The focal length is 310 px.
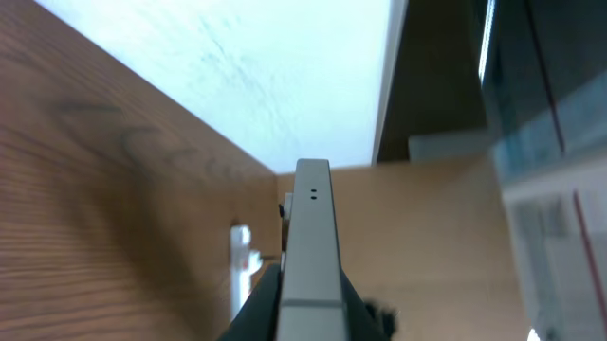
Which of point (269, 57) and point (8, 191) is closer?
point (8, 191)

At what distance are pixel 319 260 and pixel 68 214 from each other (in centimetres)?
34.5

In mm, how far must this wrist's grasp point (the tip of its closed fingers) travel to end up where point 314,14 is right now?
329

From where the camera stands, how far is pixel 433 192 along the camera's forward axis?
105.4cm

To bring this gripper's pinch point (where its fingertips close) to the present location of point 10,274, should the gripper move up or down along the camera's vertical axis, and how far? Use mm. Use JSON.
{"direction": "down", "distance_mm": 55}

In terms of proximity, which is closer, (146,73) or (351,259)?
(146,73)

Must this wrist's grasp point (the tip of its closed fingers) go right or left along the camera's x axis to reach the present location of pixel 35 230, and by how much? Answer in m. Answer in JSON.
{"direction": "left", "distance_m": 0.250}

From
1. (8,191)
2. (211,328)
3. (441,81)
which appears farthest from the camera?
(441,81)

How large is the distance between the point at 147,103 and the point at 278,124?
280mm

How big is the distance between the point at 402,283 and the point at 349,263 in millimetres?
185

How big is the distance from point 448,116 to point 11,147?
3.601ft

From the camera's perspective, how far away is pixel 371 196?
43.33 inches

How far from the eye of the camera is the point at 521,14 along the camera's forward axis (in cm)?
309.3

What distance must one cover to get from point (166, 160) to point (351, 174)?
29.49 inches

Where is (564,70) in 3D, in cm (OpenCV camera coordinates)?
(245.9, -95.5, 289.7)

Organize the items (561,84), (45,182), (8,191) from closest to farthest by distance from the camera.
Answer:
(8,191)
(45,182)
(561,84)

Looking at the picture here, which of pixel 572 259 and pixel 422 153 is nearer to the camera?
pixel 422 153

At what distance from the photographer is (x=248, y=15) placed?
0.342 metres

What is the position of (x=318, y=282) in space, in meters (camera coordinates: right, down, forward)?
(0.003, 0.026, 0.072)

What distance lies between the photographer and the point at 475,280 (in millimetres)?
973

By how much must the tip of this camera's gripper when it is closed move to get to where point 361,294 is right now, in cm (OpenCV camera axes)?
(19.0, 38.6, 95.1)

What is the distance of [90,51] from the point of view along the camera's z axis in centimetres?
36.2

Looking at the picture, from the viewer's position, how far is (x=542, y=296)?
111.95 inches

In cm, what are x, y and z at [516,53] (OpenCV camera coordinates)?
(210.1, -117.5, 304.6)

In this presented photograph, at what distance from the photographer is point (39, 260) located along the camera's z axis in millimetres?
283

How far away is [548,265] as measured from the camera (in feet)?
9.235

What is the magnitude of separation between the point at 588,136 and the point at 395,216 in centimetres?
259.8
